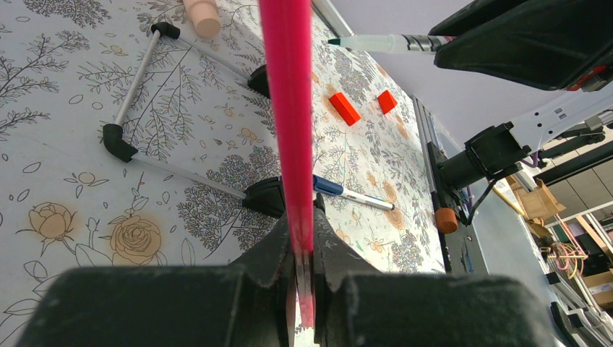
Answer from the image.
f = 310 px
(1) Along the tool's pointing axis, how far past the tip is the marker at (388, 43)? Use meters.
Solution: About 0.081 meters.
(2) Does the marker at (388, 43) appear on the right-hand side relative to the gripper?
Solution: Yes.
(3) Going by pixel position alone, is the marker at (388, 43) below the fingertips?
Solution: No.
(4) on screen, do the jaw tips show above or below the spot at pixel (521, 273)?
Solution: Above.
